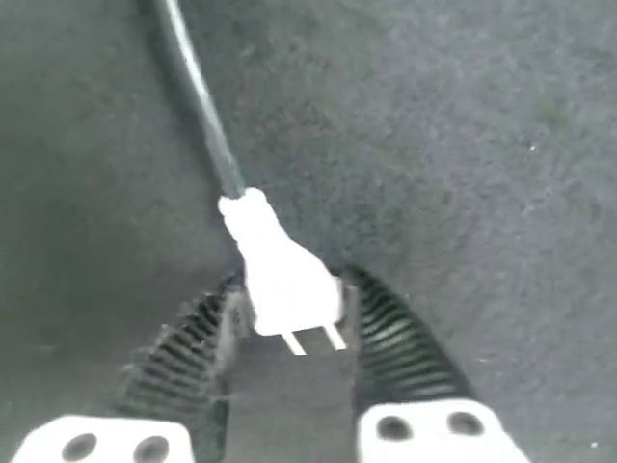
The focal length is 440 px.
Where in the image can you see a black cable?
(197,91)

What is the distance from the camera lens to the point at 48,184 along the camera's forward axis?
10.8cm

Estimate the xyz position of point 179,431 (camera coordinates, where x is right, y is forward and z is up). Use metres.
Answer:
(-0.021, 0.075, -0.035)

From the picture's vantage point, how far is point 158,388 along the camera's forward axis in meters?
0.086

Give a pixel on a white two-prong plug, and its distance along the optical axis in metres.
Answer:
(275,260), 0.112 metres

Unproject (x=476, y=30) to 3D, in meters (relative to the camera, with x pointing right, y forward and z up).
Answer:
(0.037, 0.094, 0.042)

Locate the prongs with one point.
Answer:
(335, 337)

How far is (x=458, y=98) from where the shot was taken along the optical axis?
0.101m

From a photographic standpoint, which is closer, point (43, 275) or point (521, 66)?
point (521, 66)

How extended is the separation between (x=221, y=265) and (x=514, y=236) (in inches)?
3.12

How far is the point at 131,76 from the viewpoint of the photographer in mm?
97

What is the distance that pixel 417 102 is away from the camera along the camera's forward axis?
0.101 metres

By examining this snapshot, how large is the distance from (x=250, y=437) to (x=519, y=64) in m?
0.140

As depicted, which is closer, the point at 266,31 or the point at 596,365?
the point at 266,31

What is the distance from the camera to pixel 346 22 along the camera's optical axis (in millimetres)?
93

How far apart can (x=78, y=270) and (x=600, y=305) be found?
0.492 ft

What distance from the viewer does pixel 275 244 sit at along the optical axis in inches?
4.40

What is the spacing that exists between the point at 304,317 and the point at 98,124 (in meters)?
0.069

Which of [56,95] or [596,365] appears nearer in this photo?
[56,95]

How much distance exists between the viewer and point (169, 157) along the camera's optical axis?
0.106 m
